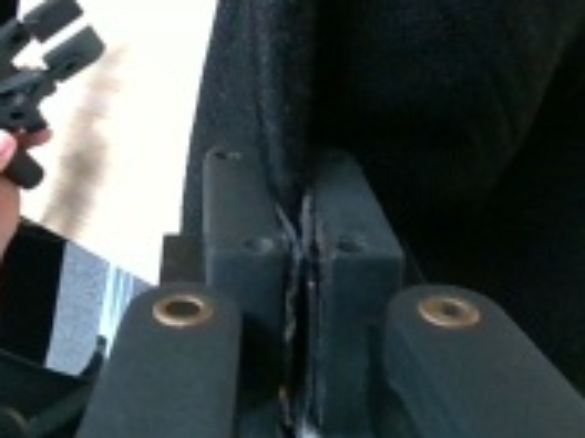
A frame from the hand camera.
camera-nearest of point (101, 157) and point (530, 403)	point (530, 403)
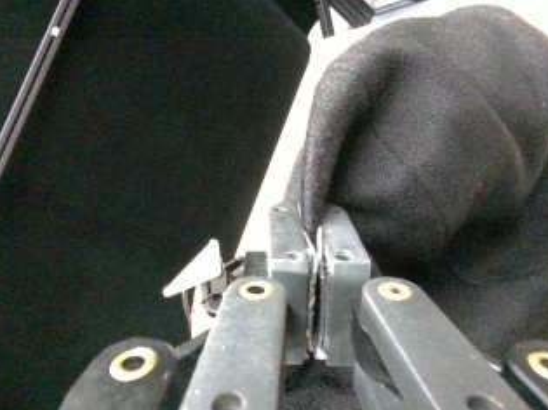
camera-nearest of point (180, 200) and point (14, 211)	point (14, 211)
